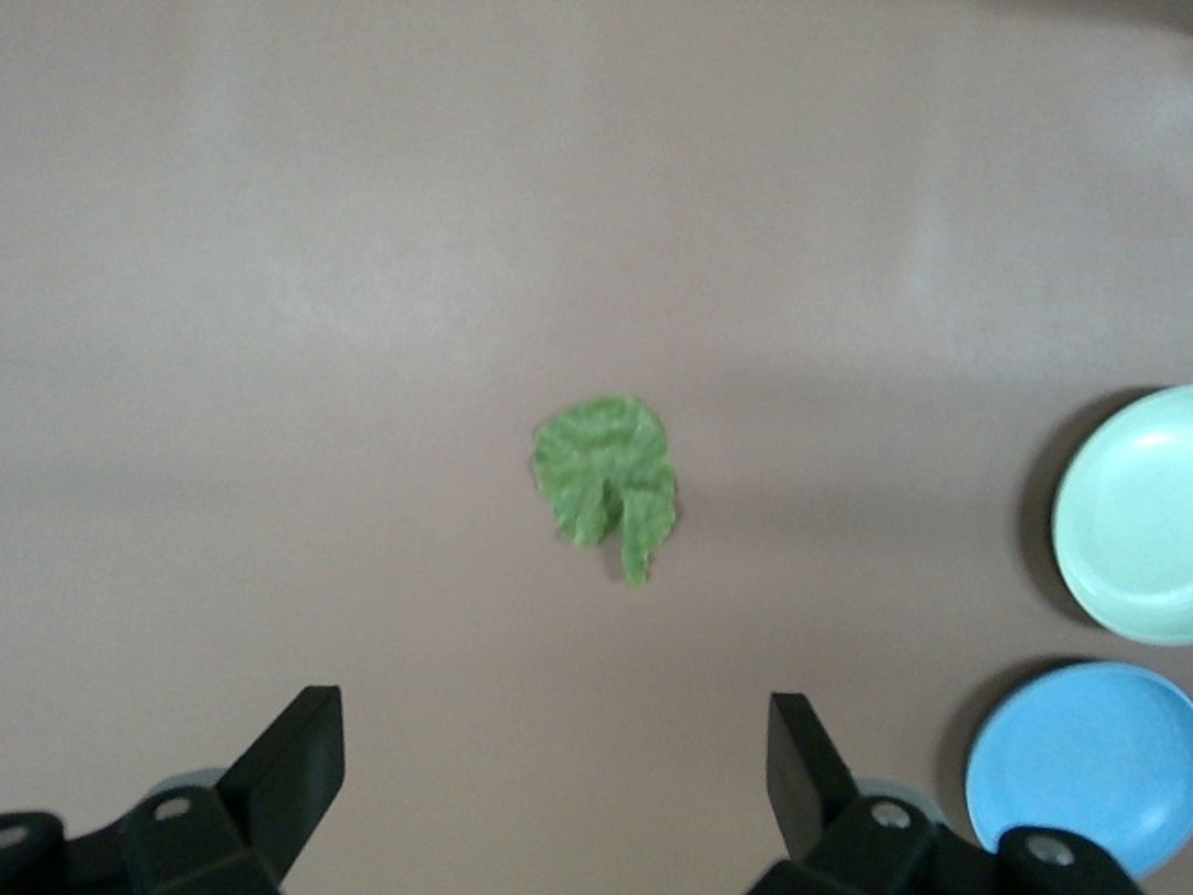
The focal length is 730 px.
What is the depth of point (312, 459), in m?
0.541
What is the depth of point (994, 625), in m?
0.574
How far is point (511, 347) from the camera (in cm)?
53.2
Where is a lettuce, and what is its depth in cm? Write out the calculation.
Position in the image: (608, 480)
Edge pixels: (584, 401), (639, 583)
Apparent size = √((639 − 584)² + (583 − 401)²) = 190 px
Actual size ≈ 14.4 cm
Distance from the camera = focal length × actual size ÷ apparent size = 730 × 14.4 ÷ 190 = 55.3 cm
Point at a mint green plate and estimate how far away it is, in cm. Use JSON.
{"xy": [1132, 515], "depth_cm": 55.0}
